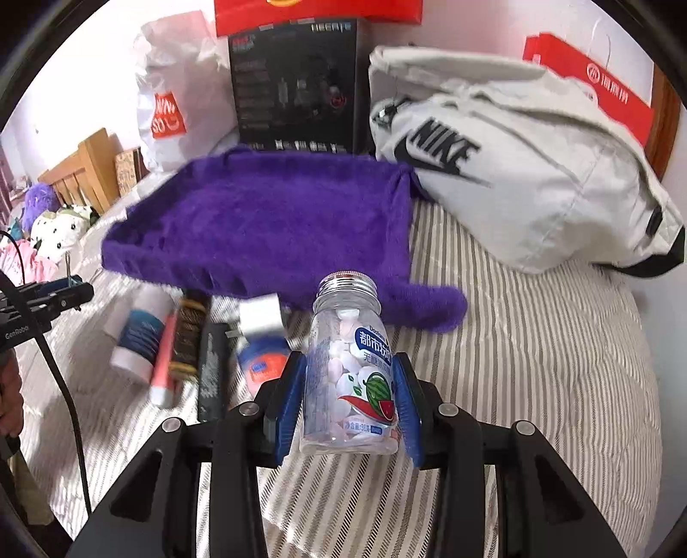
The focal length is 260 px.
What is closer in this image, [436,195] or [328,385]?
[328,385]

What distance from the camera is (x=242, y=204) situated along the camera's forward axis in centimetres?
28.8

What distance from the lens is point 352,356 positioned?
0.10 meters

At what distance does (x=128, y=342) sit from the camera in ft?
0.45

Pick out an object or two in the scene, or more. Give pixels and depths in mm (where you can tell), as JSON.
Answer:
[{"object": "grey Nike bag", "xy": [515, 172], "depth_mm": 177}, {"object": "clear candy bottle", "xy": [350, 374]}, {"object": "white charger", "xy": [260, 318], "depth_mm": 167}]

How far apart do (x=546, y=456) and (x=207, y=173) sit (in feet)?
1.45

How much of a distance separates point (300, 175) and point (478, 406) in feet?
1.04

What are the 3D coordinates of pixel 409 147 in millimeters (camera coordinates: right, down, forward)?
(72, -171, 275)

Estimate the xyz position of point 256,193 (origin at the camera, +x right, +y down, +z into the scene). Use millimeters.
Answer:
(-116, -124, 303)

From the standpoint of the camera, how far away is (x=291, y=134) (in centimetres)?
36.7

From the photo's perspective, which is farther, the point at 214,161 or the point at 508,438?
the point at 214,161

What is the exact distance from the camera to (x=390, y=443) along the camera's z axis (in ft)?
0.29

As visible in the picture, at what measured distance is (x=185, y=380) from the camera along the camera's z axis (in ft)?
0.51

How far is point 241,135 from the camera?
384 mm

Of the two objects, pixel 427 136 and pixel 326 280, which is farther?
pixel 427 136

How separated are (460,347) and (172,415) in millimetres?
216

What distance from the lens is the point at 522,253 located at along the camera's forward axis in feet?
0.70

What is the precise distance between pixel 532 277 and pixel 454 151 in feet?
0.51
